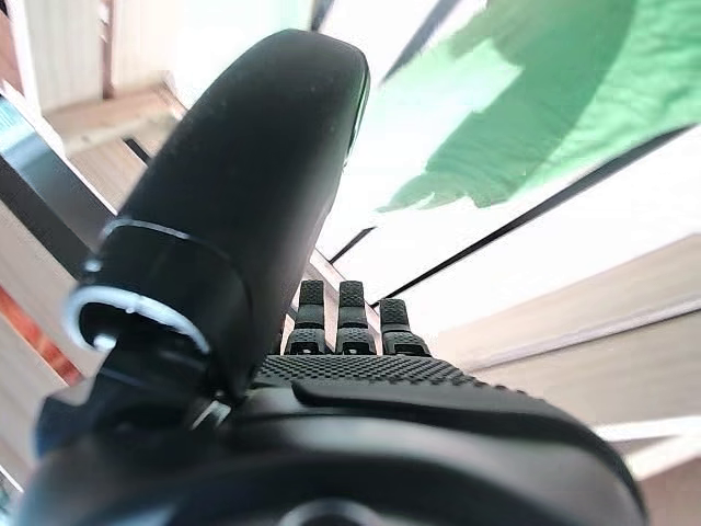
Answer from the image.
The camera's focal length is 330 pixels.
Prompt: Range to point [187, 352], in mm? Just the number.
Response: 54

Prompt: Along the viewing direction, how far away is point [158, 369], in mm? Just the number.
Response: 51

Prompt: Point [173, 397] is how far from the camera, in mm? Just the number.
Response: 50

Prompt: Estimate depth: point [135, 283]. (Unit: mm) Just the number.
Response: 50

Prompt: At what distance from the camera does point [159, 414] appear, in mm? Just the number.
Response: 49

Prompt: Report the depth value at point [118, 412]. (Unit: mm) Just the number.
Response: 49

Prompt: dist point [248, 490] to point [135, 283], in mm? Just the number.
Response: 33

